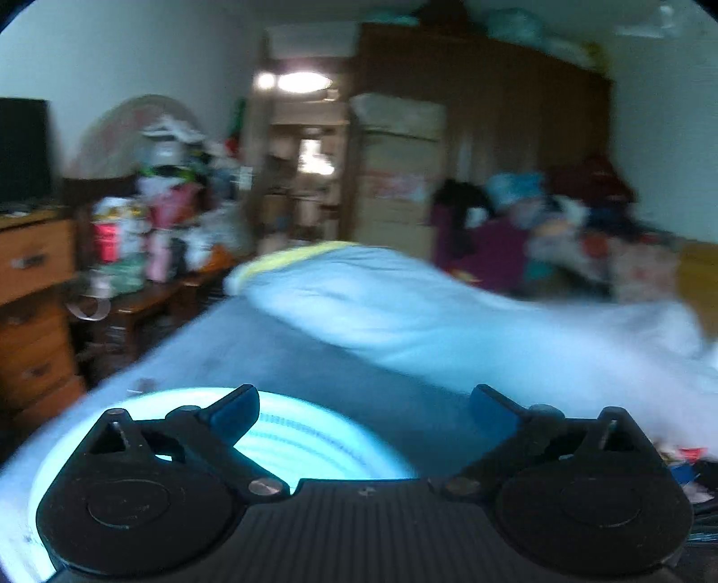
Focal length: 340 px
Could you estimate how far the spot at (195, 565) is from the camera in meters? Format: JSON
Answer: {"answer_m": 0.04}
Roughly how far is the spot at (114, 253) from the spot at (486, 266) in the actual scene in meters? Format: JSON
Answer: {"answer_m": 1.84}
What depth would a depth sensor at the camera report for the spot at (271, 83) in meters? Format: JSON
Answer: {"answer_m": 2.33}
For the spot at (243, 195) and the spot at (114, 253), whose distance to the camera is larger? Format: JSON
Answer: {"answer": "spot at (243, 195)"}
